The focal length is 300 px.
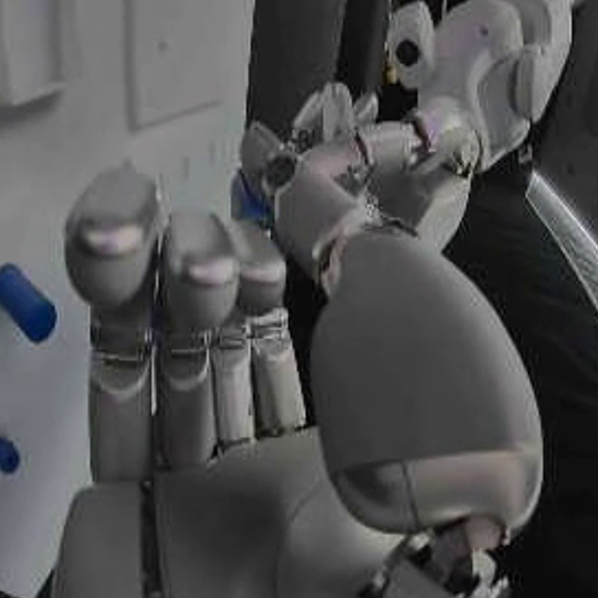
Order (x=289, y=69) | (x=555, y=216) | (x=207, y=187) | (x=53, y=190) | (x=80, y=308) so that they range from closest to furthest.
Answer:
1. (x=53, y=190)
2. (x=80, y=308)
3. (x=207, y=187)
4. (x=289, y=69)
5. (x=555, y=216)

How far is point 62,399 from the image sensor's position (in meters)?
0.165

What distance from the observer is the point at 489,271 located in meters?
1.560

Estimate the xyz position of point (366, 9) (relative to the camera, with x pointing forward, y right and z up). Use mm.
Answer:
(1024, 294, 1005)

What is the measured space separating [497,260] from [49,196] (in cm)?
208.2

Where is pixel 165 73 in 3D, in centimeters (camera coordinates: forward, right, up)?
(16.6, -9.2, 12.1)

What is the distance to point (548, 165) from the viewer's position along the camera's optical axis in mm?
1925

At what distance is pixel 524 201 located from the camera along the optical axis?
2.329 metres

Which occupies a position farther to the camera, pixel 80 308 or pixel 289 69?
pixel 289 69

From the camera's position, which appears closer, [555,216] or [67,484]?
[67,484]

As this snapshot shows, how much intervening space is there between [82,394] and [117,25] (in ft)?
0.659

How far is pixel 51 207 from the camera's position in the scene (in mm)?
124

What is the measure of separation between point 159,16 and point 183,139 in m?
0.082

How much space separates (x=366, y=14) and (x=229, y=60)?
1206 mm

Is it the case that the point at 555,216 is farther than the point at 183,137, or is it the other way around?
the point at 555,216

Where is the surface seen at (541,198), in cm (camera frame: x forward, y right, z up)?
(206.2, 218.4, 66.5)

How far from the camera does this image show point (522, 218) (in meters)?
2.089

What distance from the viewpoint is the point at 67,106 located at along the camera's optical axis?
0.371 feet

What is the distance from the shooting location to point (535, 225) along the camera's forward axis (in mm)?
2070

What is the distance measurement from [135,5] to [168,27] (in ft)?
0.108

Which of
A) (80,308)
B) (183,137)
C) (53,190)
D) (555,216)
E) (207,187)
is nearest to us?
(53,190)

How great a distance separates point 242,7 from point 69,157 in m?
0.194

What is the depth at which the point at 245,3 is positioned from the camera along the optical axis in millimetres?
218
